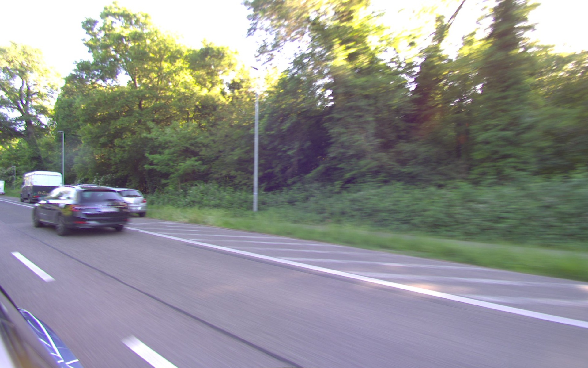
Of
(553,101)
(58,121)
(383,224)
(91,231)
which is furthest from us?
(58,121)

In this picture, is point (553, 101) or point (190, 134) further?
point (190, 134)

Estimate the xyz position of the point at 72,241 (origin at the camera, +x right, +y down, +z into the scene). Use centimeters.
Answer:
(-584, 152, 820)

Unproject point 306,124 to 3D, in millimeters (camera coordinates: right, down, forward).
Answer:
(1038, -3482, 18789)

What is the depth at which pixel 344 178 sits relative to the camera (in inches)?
731

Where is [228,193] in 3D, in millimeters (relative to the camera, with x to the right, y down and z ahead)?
(-4141, 683, 20709)

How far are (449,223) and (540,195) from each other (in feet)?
10.4

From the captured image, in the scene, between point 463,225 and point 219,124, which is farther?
point 219,124

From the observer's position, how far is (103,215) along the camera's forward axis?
7989 millimetres

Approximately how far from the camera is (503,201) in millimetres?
10403

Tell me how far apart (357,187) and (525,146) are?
7686 mm

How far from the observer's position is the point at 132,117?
28.5m

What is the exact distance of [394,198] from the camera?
14.6 m

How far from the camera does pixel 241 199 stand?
792 inches

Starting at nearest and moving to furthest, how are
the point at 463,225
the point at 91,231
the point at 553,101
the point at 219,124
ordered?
the point at 91,231, the point at 463,225, the point at 553,101, the point at 219,124

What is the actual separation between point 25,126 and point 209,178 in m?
46.9

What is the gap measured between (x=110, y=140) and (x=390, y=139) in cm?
2590

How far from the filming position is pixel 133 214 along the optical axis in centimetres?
847

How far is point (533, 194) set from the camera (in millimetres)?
10941

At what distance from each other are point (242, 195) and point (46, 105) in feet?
183

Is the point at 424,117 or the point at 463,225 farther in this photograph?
the point at 424,117

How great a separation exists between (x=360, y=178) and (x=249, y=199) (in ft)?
22.7

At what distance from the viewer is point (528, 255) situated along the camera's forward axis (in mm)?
7011
